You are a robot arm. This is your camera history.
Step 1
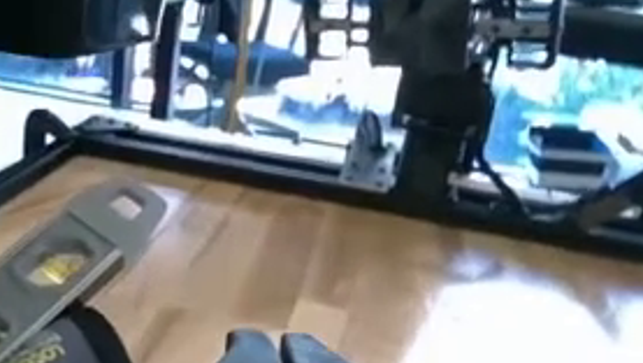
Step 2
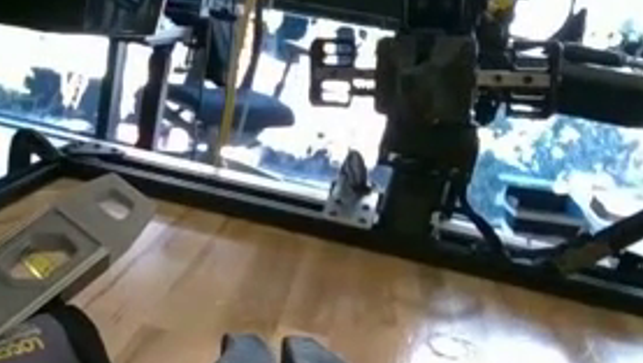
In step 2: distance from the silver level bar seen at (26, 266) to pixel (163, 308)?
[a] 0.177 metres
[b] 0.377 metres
[a] 0.177 metres
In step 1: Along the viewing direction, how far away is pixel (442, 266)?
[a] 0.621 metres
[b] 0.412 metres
[a] 0.621 metres
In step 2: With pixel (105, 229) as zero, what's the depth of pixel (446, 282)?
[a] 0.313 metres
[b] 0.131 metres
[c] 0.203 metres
[a] 0.313 metres
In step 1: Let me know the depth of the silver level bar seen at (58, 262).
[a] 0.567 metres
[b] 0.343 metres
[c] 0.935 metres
[b] 0.343 metres
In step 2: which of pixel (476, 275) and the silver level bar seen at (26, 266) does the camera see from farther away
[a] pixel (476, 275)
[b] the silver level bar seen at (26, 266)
[a] pixel (476, 275)
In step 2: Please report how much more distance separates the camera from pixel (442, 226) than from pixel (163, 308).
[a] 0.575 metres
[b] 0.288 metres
[b] 0.288 metres
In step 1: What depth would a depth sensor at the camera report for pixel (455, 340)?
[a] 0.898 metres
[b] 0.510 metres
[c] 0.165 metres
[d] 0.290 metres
[b] 0.510 metres
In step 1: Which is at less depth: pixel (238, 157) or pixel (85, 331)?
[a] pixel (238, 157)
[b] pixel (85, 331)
[b] pixel (85, 331)
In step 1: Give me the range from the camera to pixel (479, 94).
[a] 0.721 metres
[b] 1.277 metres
[a] 0.721 metres
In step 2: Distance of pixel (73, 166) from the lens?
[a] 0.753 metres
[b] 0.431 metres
[a] 0.753 metres
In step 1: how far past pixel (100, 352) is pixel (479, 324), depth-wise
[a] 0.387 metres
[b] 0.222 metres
[b] 0.222 metres
